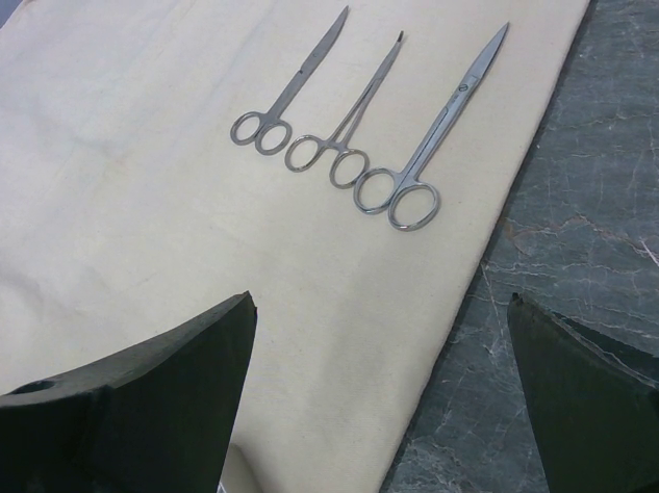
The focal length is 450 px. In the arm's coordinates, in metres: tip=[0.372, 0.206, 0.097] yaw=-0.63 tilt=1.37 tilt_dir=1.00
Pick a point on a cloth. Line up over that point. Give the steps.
Cloth: pixel (125, 218)
Spot straight below the gripper: (426, 359)
Gap right in the image ≈ -0.215 m
Gap up in the image ≈ 0.114 m
Image right, in the arm's axes = (cos(yaw), sin(yaw)) = (cos(-0.63), sin(-0.63)) = (0.808, -0.589)
Image up, in the arm's axes = (-sin(yaw), cos(yaw)) = (0.589, 0.808)
Move = gap right × image right + gap up × image up = -0.215 × (0.808, -0.589) + 0.114 × (0.589, 0.808) = (-0.107, 0.219) m
New position = tip + move = (0.372, 0.206) + (-0.107, 0.219) = (0.265, 0.425) m
Length of the move = √((-0.107)² + 0.219²) = 0.244 m
Lined up already (within 0.02 m)? 0.244 ≥ 0.02, so no
